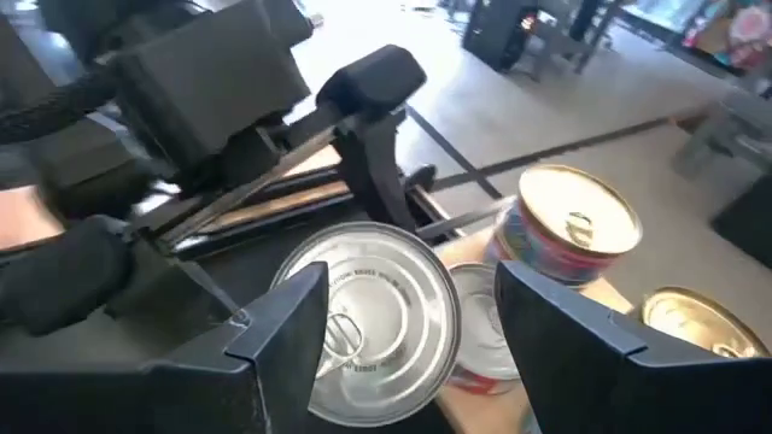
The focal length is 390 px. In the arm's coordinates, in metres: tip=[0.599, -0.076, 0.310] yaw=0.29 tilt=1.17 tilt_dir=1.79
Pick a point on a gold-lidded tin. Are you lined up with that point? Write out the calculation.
Gold-lidded tin: pixel (577, 223)
Where the gripper would land, going straight down: (384, 383)
Error right in the image: about 0.136 m
Error up in the image: about 0.124 m
Image right, in the arm's axes = (cos(yaw), sin(yaw)) = (cos(0.29), sin(0.29)) = (0.958, 0.286)
Image up, in the arm's axes = (-sin(yaw), cos(yaw)) = (-0.286, 0.958)
Move = error right * image right + error up * image up = 0.136 * (0.958, 0.286) + 0.124 * (-0.286, 0.958) = (0.095, 0.158) m
Goal = tip + move = (0.599, -0.076) + (0.095, 0.158) = (0.694, 0.082) m
Length of the move = sqrt(0.095^2 + 0.158^2) = 0.184 m
Lined up (within 0.02 m)? 0.184 >= 0.02, so no
